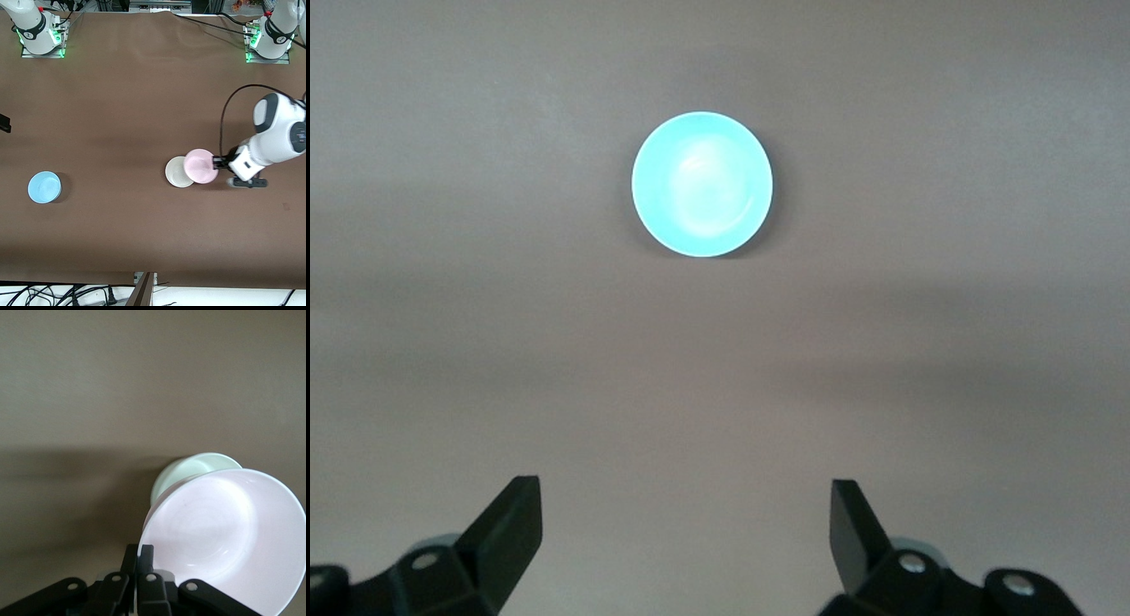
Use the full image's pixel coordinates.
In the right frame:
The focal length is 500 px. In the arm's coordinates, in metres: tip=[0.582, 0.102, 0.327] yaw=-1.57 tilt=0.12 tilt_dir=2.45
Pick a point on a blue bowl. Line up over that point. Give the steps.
Blue bowl: pixel (702, 183)
Going straight down, the gripper lands at: (735, 299)
Offset right in the image ≈ -0.030 m
Offset up in the image ≈ 0.110 m
Image right, in the arm's axes = (cos(yaw), sin(yaw)) = (cos(-1.57), sin(-1.57)) = (0.001, -1.000)
Image up, in the arm's axes = (-sin(yaw), cos(yaw)) = (1.000, 0.001)
Move = offset right * image right + offset up * image up = -0.030 * (0.001, -1.000) + 0.110 * (1.000, 0.001) = (0.110, 0.030) m
Goal = tip + move = (0.582, 0.102) + (0.110, 0.030) = (0.692, 0.132) m
Length of the move = sqrt(0.110^2 + 0.030^2) = 0.114 m
Lined up before moving (within 0.02 m)? 0.114 >= 0.02, so no
